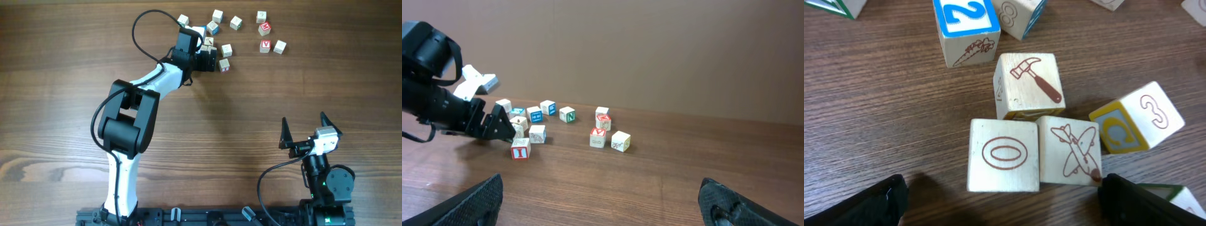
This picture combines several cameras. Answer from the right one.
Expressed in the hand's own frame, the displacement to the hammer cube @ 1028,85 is 0.013 meters to the right, 0.040 meters up and 0.027 meters forward.
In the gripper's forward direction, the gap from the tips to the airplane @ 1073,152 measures 0.008 meters.
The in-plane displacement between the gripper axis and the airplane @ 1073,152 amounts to 0.034 meters to the right and 0.013 meters up.
